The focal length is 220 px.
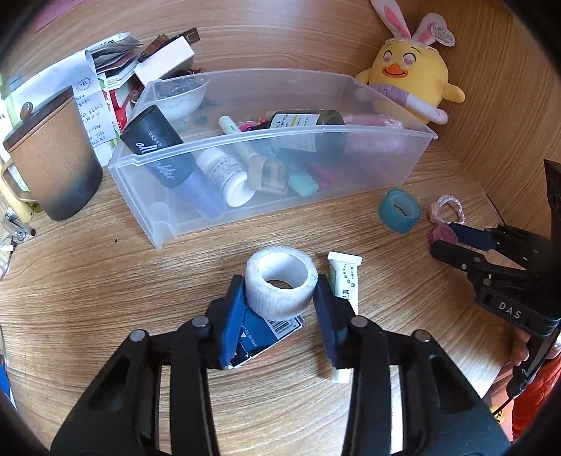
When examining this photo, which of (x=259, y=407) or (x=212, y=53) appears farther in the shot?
(x=212, y=53)

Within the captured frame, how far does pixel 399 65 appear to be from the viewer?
232mm

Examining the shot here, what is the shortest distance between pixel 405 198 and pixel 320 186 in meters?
0.089

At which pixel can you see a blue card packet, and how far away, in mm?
(259, 333), 107 mm

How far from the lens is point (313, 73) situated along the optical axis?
0.219 m

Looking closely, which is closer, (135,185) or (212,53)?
(135,185)

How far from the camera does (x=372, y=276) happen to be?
144 mm

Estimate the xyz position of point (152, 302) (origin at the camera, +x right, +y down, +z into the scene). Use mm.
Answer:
(-83, 49, 115)

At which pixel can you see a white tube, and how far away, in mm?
[345,281], 129 mm

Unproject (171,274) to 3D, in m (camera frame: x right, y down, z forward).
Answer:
(-0.073, 0.032, 0.129)

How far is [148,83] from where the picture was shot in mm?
153

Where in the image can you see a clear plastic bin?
[386,158]

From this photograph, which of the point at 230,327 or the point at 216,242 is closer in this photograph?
the point at 230,327

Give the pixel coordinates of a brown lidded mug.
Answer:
(53, 158)

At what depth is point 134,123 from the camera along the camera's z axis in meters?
0.082

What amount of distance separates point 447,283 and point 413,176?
0.473 ft

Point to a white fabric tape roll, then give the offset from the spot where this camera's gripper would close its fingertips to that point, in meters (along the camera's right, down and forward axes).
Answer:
[279, 281], offset (0.000, 0.000, 0.002)

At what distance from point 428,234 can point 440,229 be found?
0.048 feet

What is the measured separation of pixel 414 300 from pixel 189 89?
0.297 meters

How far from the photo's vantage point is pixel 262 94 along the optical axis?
0.737ft

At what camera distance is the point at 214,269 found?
0.136m

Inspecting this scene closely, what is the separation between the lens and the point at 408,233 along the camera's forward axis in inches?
6.84
